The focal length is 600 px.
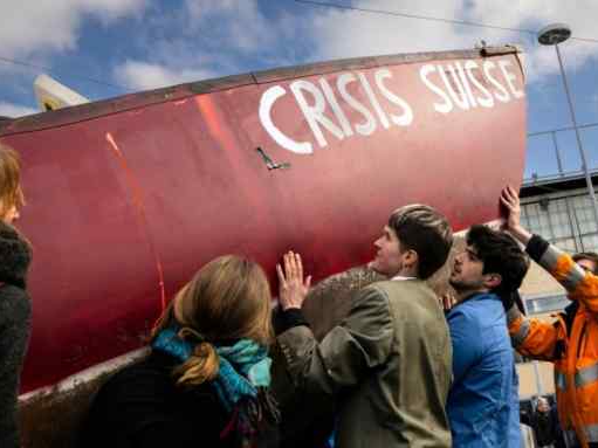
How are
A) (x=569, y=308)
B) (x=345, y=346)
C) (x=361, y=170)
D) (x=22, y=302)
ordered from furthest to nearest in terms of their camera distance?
(x=569, y=308) > (x=361, y=170) > (x=345, y=346) > (x=22, y=302)

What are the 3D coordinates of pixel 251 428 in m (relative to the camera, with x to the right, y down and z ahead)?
(-0.12, 0.52, 1.52)

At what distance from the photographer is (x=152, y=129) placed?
7.92 ft

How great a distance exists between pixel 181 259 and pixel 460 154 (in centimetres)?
169

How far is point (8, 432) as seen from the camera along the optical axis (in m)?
1.18

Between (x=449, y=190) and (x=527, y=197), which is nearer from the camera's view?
(x=449, y=190)

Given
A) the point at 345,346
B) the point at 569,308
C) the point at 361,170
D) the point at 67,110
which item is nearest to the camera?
the point at 345,346

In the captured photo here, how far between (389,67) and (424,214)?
1196 millimetres

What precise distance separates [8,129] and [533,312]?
65.6 feet

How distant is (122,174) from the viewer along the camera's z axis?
89.3 inches

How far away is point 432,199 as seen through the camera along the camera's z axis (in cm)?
306

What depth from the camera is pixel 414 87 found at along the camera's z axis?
10.5ft

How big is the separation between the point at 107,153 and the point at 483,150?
2.07 m

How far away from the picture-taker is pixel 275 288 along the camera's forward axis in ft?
8.19

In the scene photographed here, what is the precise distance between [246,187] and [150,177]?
406 millimetres

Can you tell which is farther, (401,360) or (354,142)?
(354,142)

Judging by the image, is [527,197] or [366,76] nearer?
[366,76]

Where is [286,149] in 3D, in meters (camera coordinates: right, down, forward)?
(-0.06, -0.33, 2.68)

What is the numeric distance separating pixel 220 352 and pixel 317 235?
118cm

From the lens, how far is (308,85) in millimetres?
2856

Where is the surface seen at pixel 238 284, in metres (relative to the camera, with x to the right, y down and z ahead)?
(-0.16, 0.16, 1.56)

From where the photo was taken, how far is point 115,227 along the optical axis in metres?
2.17

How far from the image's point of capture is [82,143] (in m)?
2.26
